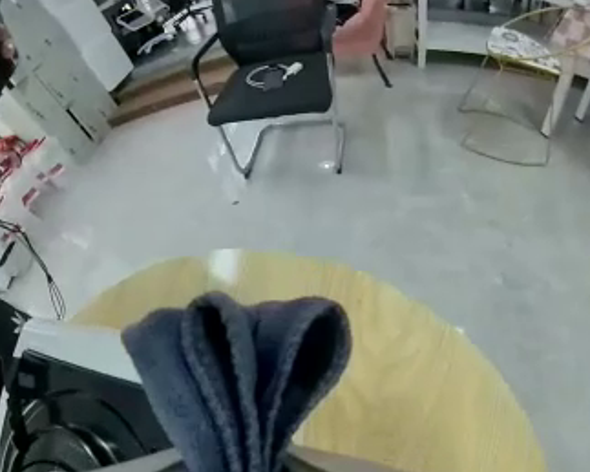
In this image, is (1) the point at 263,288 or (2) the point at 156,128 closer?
(1) the point at 263,288

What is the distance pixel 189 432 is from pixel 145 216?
5.530 ft

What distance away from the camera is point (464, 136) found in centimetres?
139.2

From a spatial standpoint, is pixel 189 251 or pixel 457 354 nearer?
pixel 457 354

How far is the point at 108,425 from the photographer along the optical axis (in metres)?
0.11

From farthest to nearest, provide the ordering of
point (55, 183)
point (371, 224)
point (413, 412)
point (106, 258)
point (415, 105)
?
point (55, 183) > point (415, 105) > point (106, 258) > point (371, 224) > point (413, 412)

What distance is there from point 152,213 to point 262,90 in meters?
0.92

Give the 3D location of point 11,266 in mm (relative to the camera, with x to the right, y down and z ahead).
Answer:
(-2148, 96, 1450)

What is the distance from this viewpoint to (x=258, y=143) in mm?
1641

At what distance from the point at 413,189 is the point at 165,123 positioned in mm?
1984

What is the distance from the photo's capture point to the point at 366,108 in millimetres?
1662

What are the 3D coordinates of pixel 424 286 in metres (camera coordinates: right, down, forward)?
(0.469, 0.163, 0.963)

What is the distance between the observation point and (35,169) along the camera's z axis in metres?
1.82

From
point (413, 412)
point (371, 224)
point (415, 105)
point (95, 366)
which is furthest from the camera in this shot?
point (415, 105)

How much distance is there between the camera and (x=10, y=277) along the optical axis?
4.794ft

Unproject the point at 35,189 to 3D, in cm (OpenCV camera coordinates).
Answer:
(-222.8, -56.1, 183.6)

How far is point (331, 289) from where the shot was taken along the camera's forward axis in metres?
0.23

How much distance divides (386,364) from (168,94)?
278.2 cm

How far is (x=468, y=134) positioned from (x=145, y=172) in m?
1.97

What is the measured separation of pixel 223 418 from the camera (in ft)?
0.20

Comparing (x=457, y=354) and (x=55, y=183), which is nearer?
(x=457, y=354)

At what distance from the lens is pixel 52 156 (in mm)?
1931

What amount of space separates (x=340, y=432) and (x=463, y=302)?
92.8cm
